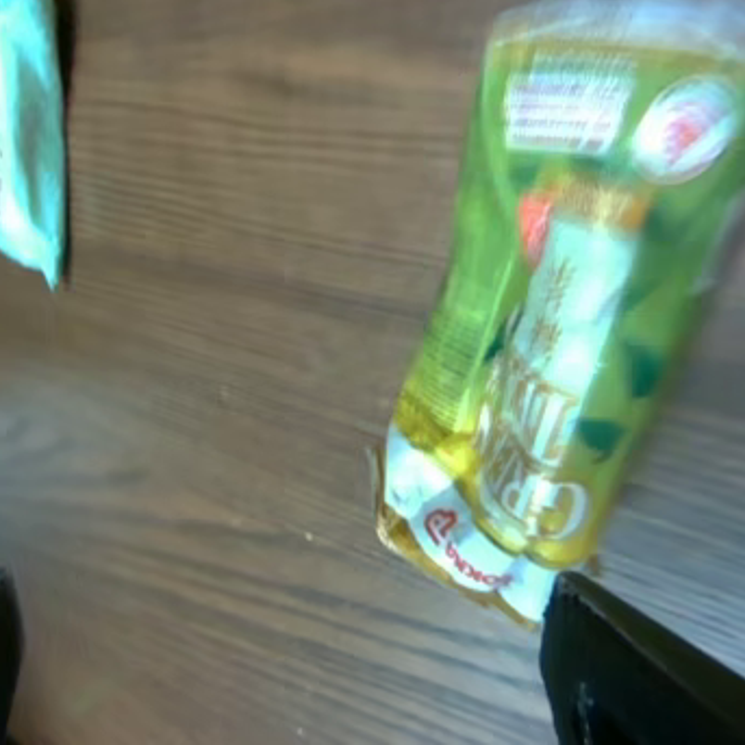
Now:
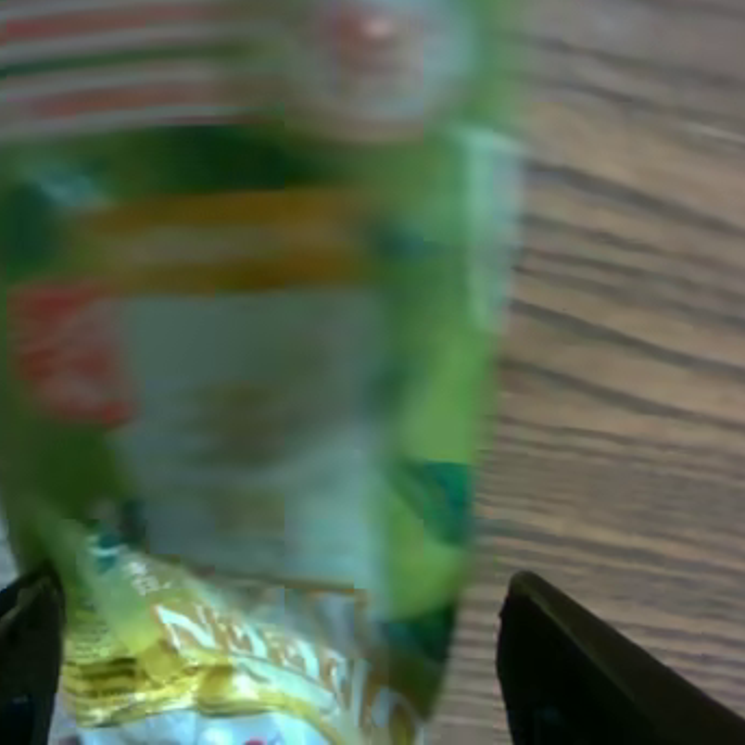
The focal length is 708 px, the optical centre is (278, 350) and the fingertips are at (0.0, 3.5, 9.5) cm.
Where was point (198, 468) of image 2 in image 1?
[542, 303]
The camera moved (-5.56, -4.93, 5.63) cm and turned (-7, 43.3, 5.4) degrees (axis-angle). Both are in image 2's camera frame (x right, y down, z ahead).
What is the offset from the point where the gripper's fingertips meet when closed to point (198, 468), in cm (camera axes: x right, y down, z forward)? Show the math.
Same point in image 1: (542, 303)
Lens distortion: small
Corrected for the turn = (542, 303) rotated by (7, -43.3, -5.4) degrees = (-31, 210)
Parallax in y = 210 - 468 = -258 px
Pixels from centre = 210 - 350 = -140 px
Depth = (focal length * move down - pixels from centre * move ahead) / parallax = (708 * (-4.93) - (-140) * 5.63) / (-258) = (-3490.44 - (-788.2)) / (-258) = -2702.24 / (-258) = 10.5 cm
Right of the camera = (x - centre x) * depth / focal length = (198 - 278) * 10.5 / 708 = -1.2 cm
Down from the camera = (y - centre y) * depth / focal length = (468 - 350) * 10.5 / 708 = 1.8 cm
Offset = (right, down, depth) - fingertips = (-1.2, 1.8, 10.5) - (0.0, 3.5, 9.5) = (-1.2, -1.7, 1.0) cm
Between the fingers? no
